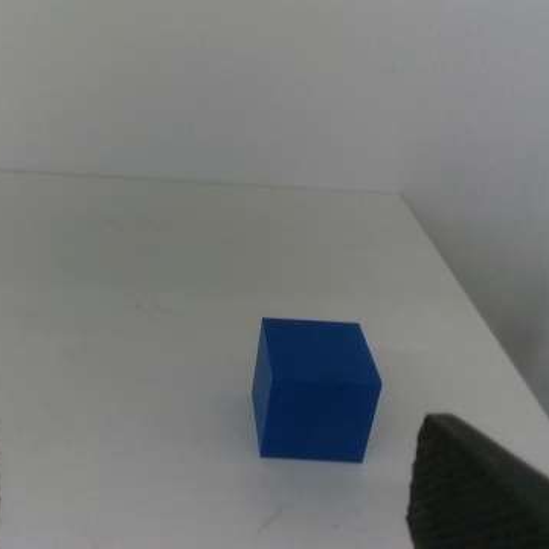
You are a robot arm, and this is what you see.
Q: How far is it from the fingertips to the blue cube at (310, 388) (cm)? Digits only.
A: 20.8
